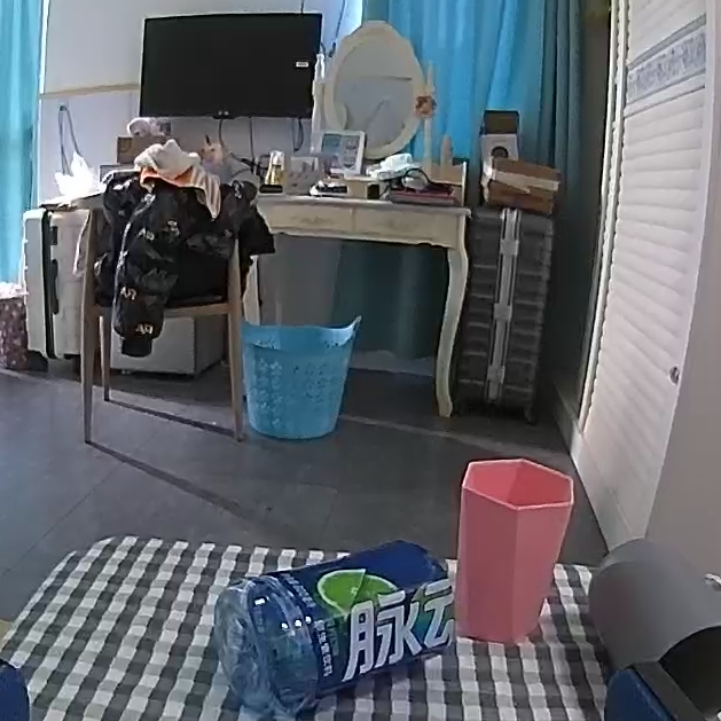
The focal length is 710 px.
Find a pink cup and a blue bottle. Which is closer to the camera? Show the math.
Pink cup: at (509, 538), depth ≈ 37.0 cm
Blue bottle: at (292, 635), depth ≈ 31.3 cm
Compare the depths: 31.3 < 37.0
Answer: blue bottle
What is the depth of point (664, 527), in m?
1.236
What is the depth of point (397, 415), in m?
2.371
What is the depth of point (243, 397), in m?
2.193
